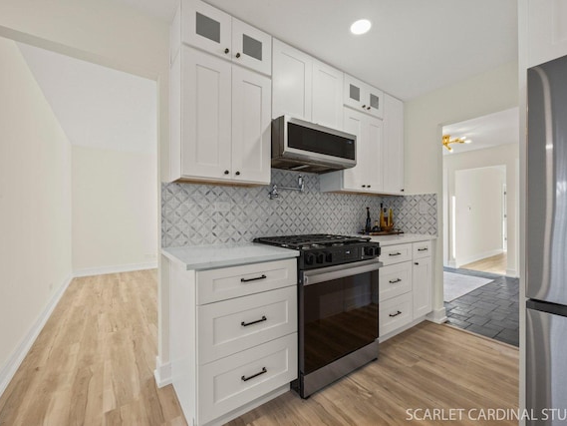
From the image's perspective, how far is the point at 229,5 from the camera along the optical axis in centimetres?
179

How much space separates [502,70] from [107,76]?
12.7ft

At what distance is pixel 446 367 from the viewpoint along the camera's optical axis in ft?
6.67

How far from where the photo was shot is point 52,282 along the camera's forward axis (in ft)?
12.2

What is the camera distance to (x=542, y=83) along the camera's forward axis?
38.3 inches

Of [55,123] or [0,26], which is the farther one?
[55,123]

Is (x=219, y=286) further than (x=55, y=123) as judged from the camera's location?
No

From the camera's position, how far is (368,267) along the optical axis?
2098mm

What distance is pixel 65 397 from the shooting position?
1787 mm

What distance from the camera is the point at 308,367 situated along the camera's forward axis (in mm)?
1735

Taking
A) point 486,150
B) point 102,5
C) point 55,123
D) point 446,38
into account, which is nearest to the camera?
point 102,5

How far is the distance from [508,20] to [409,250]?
1.93 m

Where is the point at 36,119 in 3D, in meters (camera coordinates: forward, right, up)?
(3.01, -2.69, 1.02)

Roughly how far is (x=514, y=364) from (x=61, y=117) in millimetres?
5969

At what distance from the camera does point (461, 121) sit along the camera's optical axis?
275cm

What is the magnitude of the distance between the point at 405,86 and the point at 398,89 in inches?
3.1

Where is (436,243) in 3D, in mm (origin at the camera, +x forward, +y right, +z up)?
(2931, 1718, -346)

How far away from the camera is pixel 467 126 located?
396 centimetres

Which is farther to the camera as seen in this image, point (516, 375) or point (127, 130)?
point (127, 130)

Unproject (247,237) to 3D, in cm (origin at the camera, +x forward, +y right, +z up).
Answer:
(229, -30, -21)

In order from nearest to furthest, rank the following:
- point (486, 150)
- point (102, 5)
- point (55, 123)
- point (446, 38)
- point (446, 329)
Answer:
point (102, 5), point (446, 38), point (446, 329), point (55, 123), point (486, 150)

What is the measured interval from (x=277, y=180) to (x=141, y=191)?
4.73m

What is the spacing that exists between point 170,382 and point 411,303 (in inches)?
87.2
